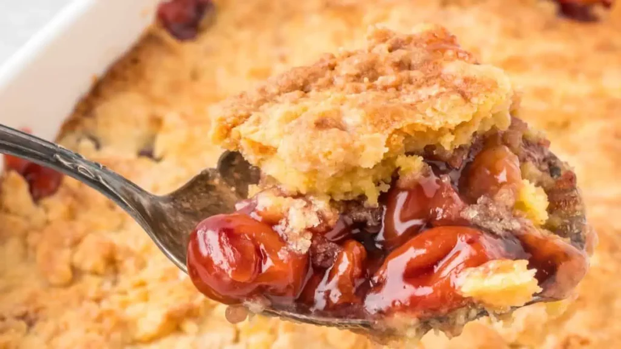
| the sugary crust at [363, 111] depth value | 0.180 m |
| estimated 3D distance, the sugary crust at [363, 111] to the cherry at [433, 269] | 0.031 m |
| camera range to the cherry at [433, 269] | 0.171 m |
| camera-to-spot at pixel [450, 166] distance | 0.184 m |
